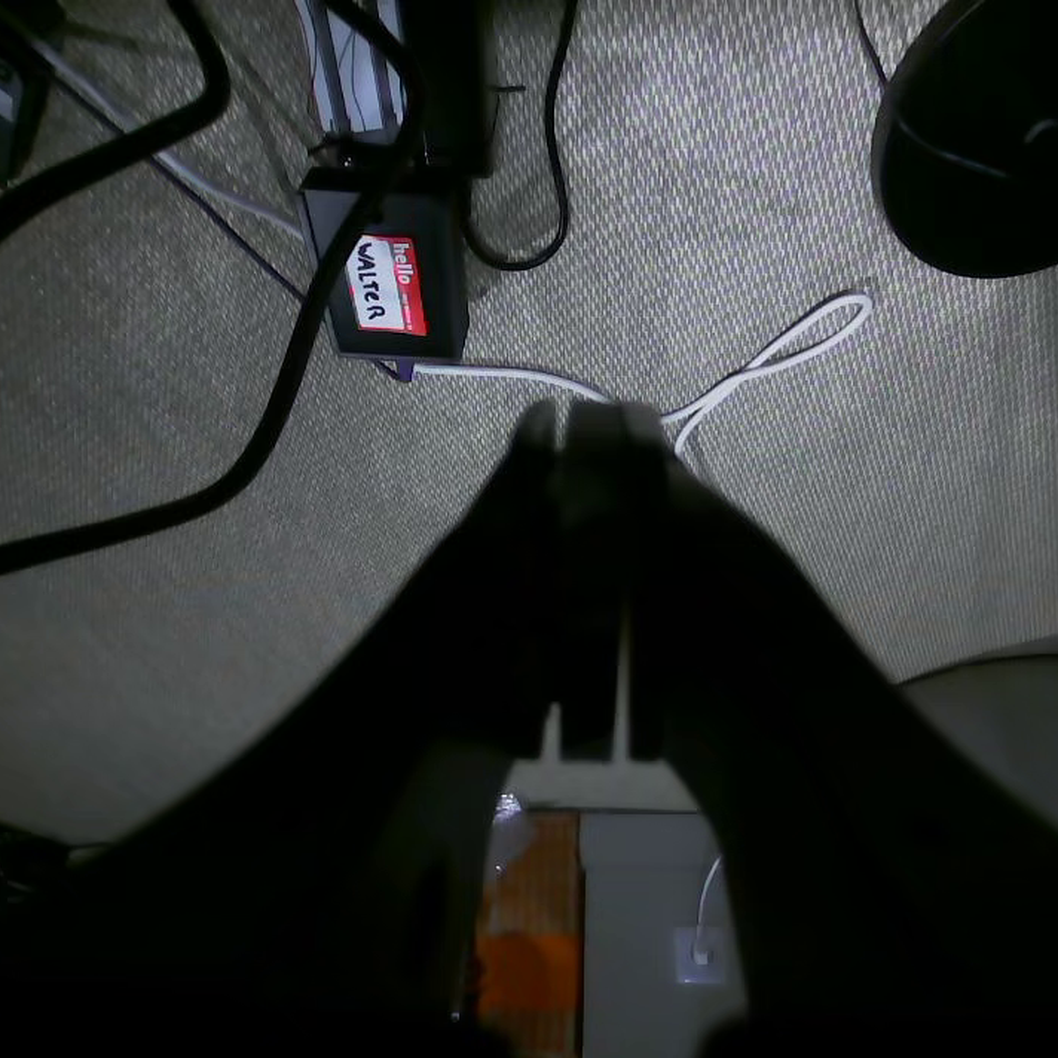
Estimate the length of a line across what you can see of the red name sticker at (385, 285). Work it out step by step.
Real size ≈ 6.5 cm
Edges: (378, 235), (393, 332)
Size in the image = √((393 − 378)² + (332 − 235)²) = 98 px
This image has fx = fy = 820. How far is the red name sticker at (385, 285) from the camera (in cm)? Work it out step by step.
Depth = focal length × real size ÷ size in the image = 820 × 6.5 ÷ 98 = 54.4 cm
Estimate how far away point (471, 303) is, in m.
0.67
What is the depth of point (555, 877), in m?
1.25
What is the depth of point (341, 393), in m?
0.74
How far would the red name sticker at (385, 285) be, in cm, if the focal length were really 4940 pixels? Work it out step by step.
Depth = focal length × real size ÷ size in the image = 4940 × 6.5 ÷ 98 = 327.7 cm
